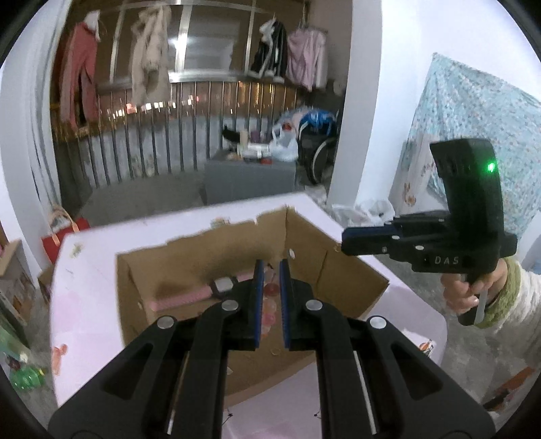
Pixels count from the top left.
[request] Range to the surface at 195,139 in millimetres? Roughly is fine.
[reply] approx. 2021 millimetres
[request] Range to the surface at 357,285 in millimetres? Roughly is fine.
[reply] approx. 262 millimetres
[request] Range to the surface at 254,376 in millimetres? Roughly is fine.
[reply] approx. 209 millimetres
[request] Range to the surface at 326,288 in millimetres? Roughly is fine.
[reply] approx. 326 millimetres
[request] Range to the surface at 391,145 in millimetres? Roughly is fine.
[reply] approx. 1287 millimetres
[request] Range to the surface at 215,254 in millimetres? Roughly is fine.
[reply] approx. 319 millimetres
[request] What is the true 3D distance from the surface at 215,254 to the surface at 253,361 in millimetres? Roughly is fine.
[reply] approx. 175 millimetres
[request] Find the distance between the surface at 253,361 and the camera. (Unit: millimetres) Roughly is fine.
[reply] approx. 230 millimetres
